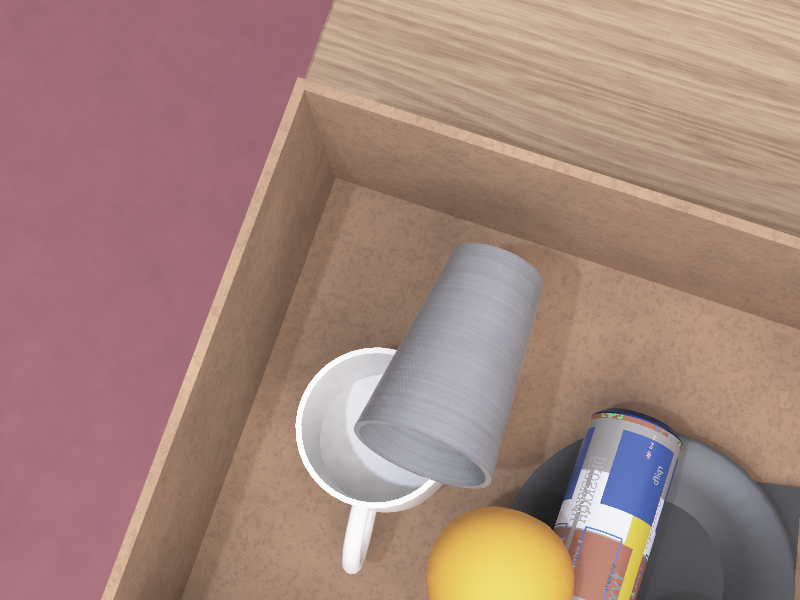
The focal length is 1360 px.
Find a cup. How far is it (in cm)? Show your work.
Pixel: (456, 370)
Edge pixels: (413, 472), (520, 258)
Size in the image = sqrt((520 - 413)^2 + (472 - 258)^2) = 239 px
Real size: about 12.5 cm
Depth = focal length * real size / size in the image = 1360 * 12.5 / 239 = 71.1 cm
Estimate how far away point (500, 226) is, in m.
0.82
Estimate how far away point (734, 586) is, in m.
0.77
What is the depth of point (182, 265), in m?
1.72
